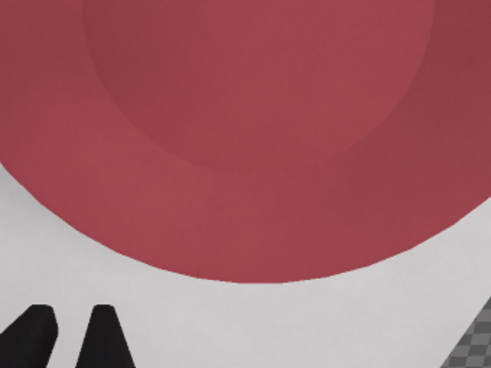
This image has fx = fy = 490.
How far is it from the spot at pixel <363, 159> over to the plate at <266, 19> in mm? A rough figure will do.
71

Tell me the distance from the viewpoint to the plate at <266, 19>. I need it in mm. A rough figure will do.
176

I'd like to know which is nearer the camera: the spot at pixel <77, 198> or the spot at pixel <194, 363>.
spot at pixel <77, 198>

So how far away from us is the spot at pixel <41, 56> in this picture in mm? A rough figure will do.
178

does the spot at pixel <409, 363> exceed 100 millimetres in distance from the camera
yes

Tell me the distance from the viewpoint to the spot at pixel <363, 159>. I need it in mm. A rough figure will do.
206

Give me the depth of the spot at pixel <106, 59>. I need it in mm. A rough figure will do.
185

